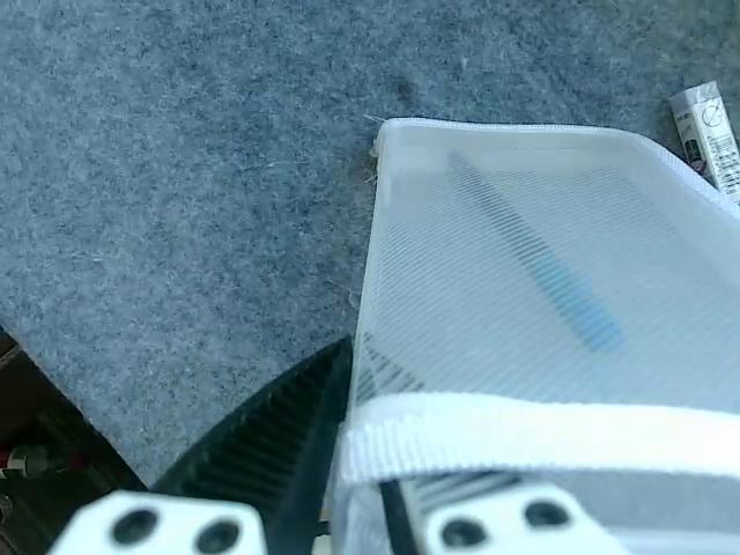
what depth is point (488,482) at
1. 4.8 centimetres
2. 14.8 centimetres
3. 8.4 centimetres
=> 3.
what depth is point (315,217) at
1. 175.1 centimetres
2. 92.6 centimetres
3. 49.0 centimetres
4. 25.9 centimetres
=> 4.
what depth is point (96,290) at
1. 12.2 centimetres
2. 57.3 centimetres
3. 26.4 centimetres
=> 3.
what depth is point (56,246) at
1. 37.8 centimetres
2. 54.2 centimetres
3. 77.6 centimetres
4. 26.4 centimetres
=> 4.
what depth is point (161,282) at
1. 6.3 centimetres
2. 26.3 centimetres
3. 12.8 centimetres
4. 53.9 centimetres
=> 2.
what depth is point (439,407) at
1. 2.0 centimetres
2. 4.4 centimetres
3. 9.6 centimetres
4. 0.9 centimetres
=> 3.
